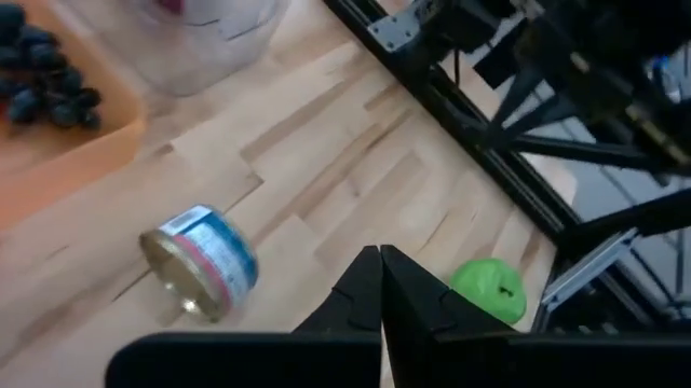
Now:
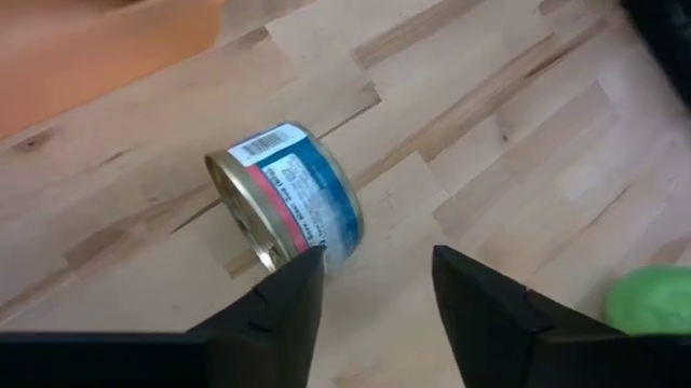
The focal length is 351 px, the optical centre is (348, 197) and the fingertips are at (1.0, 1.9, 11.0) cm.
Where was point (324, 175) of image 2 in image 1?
[225, 233]
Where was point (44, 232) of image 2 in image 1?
out of view
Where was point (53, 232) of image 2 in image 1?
[5, 319]
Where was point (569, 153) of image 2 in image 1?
[403, 197]
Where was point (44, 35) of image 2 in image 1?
out of view
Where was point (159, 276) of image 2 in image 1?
[103, 338]
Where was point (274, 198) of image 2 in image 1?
[195, 252]
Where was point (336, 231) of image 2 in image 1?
[238, 268]
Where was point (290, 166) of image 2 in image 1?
[203, 231]
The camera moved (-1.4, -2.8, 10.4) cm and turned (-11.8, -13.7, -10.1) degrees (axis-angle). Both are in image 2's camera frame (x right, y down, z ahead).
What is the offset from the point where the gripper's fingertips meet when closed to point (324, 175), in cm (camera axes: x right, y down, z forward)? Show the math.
Match in image 1: (225, 233)
Lens distortion: small
With the camera's turn undone = (225, 233) rotated by (11.8, 13.7, 10.1) degrees = (315, 147)
Disparity in y = 147 - 175 = -28 px
Pixels from centre = 147 - 197 = -50 px
Depth = (focal length * move down - pixels from centre * move ahead) / disparity = (351 * (-2.8) - (-50) * 10.4) / (-28) = (-982.8 - (-520)) / (-28) = -462.8 / (-28) = 16.5 cm
Right of the camera = (x - centre x) * depth / focal length = (324 - 348) * 16.5 / 351 = -1.1 cm
Down from the camera = (y - centre y) * depth / focal length = (175 - 197) * 16.5 / 351 = -1.0 cm
Offset = (right, down, depth) - fingertips = (-1.1, -1.0, 16.5) - (1.0, 1.9, 11.0) = (-2.1, -2.9, 5.5) cm
Would closing now pinch that exact spot? no
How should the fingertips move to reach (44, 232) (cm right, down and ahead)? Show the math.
Match in image 1: out of view, so can't triangulate
Estimated depth ~ 19.0 cm
Right of the camera ~ -16.7 cm
Down from the camera ~ 1.9 cm
Offset = (right, down, depth) - fingertips = (-16.7, 1.9, 19.0) - (1.0, 1.9, 11.0) = (-17.7, 0.0, 8.0) cm
Would closing now pinch that exact spot? no
